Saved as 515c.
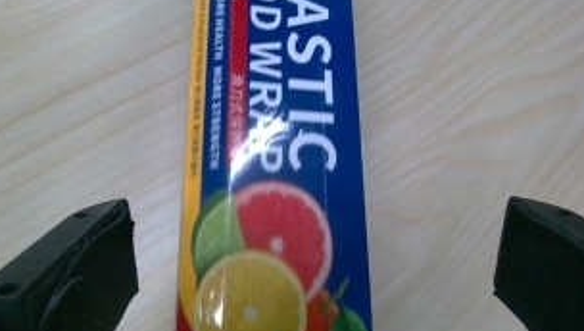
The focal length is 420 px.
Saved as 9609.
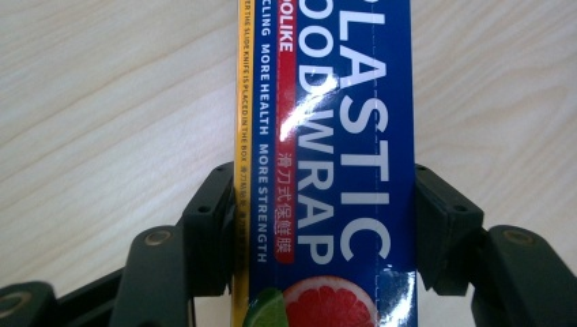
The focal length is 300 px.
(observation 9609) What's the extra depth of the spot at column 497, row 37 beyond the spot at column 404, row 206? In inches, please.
2.8 inches

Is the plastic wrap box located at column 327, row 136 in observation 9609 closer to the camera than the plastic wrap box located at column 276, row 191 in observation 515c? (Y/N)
Y

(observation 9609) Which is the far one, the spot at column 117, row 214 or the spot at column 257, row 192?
The spot at column 117, row 214

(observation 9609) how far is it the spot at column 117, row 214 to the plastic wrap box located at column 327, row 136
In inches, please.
3.9 inches

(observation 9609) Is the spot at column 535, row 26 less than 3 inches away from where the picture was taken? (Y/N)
N

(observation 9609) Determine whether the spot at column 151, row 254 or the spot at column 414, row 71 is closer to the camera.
The spot at column 151, row 254

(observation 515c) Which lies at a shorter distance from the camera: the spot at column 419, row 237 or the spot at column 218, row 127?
The spot at column 218, row 127

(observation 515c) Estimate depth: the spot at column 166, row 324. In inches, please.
5.7 inches

